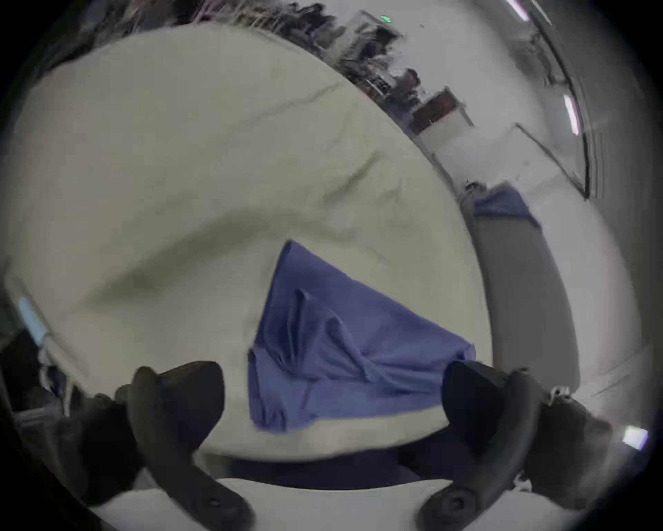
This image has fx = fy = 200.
1. If you measured straight from the spot at pixel <471, 296> to the spot at pixel <275, 264> with a ruler, what would you get? Roughly is fine.
31 inches
2. How far away from the viewer does the spot at pixel <433, 236> sit? Roughly is fine.
21 inches
3. Guess how far the spot at pixel <185, 123> is from the lens. Roughly is fine.
6 inches
4. Please report the distance between the lens and the spot at pixel <471, 296>. Roughly is fine.
26 inches
5. What's the camera depth reading for the spot at pixel <424, 281>? Roughly is fine.
15 inches
